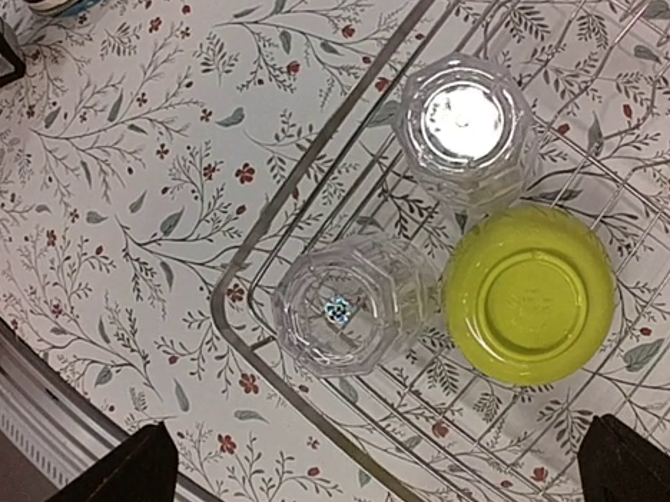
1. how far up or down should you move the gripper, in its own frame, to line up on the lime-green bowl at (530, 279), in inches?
2.1 inches down
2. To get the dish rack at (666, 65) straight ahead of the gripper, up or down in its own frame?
up
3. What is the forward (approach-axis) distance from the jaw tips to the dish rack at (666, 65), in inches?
approx. 9.9 inches
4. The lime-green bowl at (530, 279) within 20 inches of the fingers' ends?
yes
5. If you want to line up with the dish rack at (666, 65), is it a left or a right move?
right
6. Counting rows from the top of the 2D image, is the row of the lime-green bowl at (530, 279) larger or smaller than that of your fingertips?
smaller
